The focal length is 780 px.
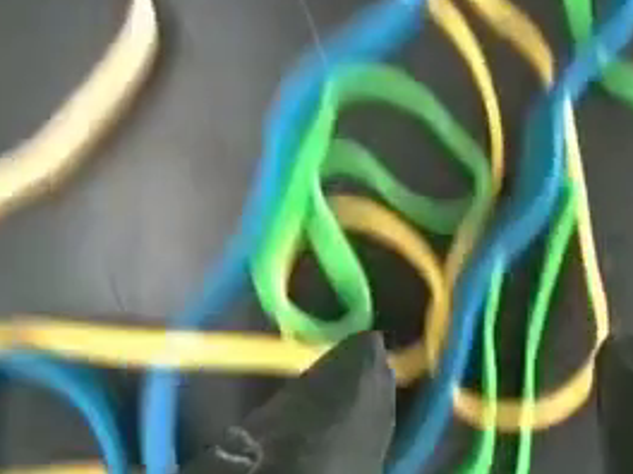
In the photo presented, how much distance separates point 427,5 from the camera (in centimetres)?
15.4

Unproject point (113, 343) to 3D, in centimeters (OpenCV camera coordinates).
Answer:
(-3.5, 1.9, 14.5)

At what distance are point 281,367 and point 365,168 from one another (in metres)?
0.041

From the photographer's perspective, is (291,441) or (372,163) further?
(372,163)

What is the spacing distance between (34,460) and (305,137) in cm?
7.7

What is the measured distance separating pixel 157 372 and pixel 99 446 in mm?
18

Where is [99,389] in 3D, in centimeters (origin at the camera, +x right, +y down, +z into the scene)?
(-3.9, 2.8, 14.8)

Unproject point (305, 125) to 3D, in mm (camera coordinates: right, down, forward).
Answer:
(-1, -21, 148)

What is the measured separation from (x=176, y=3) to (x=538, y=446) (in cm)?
11.1

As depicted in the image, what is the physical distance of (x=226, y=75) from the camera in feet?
0.501

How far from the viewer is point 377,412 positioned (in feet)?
0.309

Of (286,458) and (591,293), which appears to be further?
(591,293)

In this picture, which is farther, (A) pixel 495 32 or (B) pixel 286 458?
(A) pixel 495 32

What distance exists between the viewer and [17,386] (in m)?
0.150

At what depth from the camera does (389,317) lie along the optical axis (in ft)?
0.493

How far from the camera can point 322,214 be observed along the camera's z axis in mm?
148

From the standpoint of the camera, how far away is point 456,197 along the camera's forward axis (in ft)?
0.500

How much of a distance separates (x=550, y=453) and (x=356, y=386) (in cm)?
8.2

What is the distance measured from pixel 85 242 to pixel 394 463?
7.1cm

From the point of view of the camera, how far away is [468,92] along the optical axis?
153mm

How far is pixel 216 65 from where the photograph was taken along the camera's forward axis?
153mm
